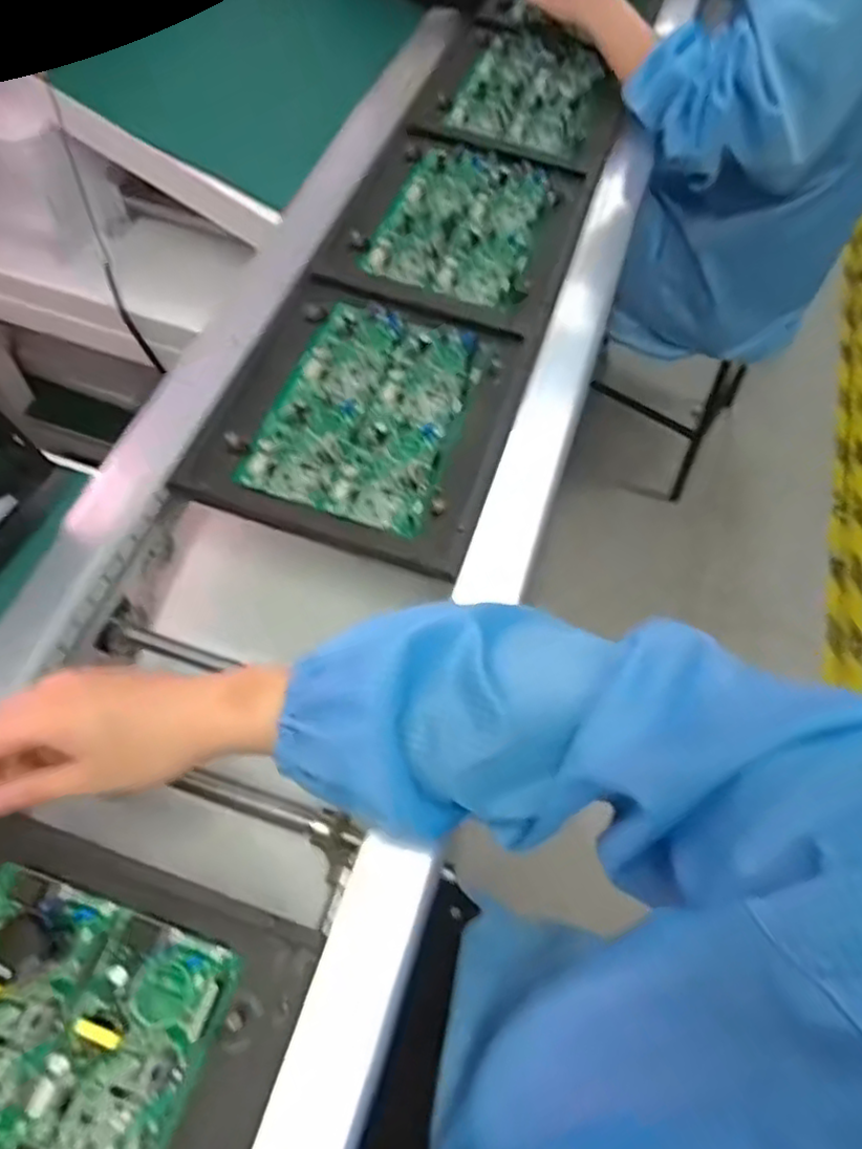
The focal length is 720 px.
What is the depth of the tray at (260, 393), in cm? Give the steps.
Endpoints: (225, 390), (491, 476)
Physical span ≈ 23.5 cm
Span in the image = sqrt((491 - 225)^2 + (476 - 390)^2) = 280 px
Distance from the camera = focal length * physical span / span in the image = 720 * 23.5 / 280 = 60.4 cm
